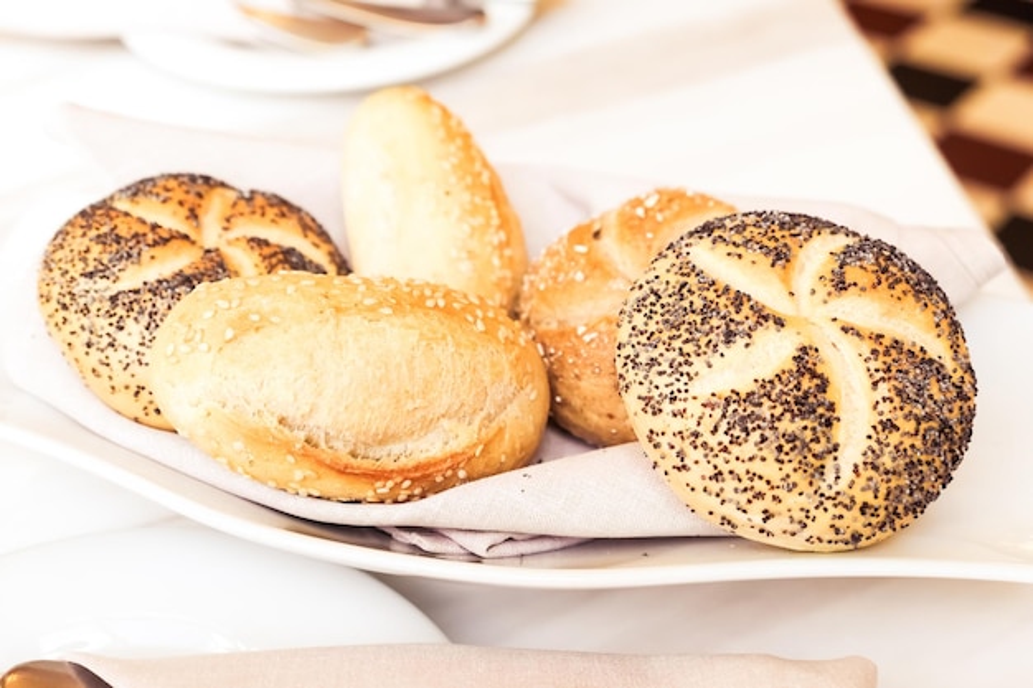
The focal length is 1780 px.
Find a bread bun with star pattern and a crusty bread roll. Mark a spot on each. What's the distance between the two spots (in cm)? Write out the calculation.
Bread bun with star pattern: pixel (797, 380), depth: about 46.7 cm
Crusty bread roll: pixel (352, 385), depth: about 47.8 cm
Difference in the image plane: about 11.8 cm
Depth difference = 47.8 - 46.7 = 1.1 cm
Distance = sqrt(difference in the image plane^2 + depth difference^2) = sqrt(11.8^2 + 1.1^2) = 11.9 cm
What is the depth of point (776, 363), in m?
0.470
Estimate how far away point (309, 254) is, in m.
0.546
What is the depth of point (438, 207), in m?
0.551
